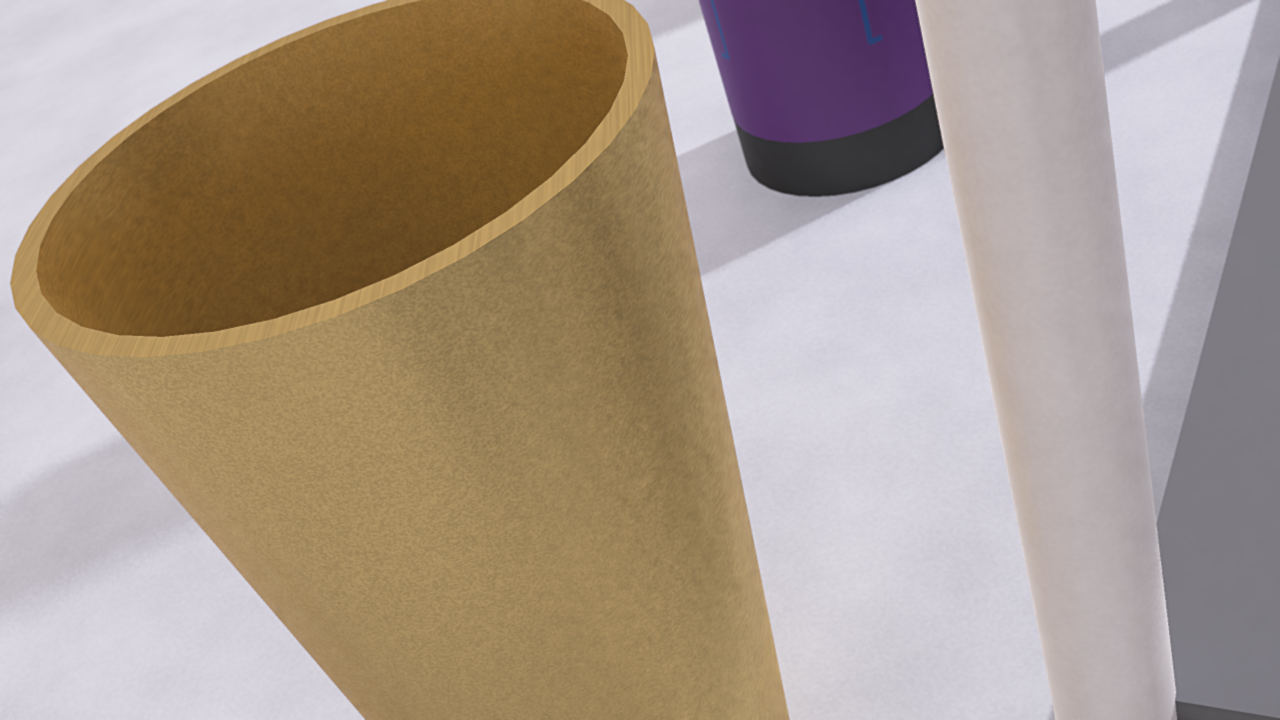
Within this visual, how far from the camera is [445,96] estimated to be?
0.642 ft

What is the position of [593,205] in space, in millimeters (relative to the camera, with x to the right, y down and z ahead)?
(-5, -15, 142)

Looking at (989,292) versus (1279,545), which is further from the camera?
(1279,545)

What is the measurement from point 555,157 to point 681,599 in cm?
6.1

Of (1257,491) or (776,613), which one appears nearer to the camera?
(1257,491)

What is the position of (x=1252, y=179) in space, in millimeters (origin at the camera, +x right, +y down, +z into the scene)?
(114, -34, 272)

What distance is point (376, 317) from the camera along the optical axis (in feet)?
0.44

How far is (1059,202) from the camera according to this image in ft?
0.46

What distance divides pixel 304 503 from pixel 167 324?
4.8 centimetres

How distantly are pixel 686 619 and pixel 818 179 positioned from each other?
176mm

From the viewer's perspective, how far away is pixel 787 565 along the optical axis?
0.819 ft

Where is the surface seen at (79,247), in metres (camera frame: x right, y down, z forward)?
(-0.066, -0.013, 0.171)

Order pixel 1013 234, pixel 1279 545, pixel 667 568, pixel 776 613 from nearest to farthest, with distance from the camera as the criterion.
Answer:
pixel 1013 234
pixel 667 568
pixel 1279 545
pixel 776 613

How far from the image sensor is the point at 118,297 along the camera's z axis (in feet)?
0.58

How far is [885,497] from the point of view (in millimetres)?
256

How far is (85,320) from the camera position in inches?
6.50

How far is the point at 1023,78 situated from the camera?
0.432ft

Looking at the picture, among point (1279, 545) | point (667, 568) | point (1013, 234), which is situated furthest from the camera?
point (1279, 545)

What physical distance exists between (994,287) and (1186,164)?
17.9 centimetres

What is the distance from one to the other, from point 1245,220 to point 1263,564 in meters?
0.08

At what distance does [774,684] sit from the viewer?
0.687 feet

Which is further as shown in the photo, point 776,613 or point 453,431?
point 776,613

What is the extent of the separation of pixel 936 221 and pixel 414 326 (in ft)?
0.67
